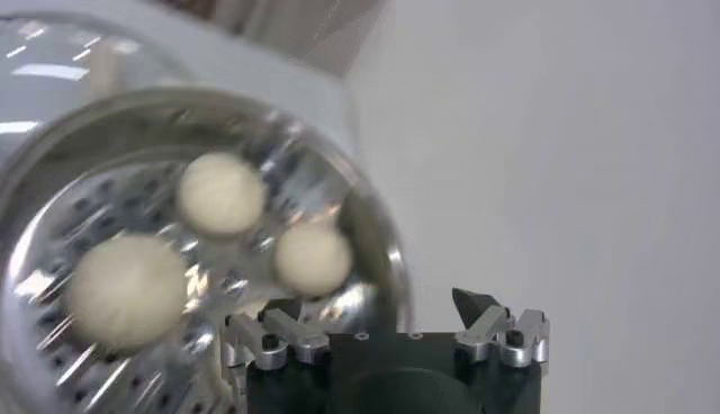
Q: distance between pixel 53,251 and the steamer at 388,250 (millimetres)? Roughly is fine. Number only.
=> 270
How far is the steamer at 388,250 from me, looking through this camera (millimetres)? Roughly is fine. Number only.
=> 373
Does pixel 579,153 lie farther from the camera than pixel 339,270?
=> Yes.
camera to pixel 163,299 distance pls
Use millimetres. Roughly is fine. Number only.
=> 246
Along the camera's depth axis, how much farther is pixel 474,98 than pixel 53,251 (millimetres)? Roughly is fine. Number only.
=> 302
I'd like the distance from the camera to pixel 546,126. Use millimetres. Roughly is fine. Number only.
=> 468
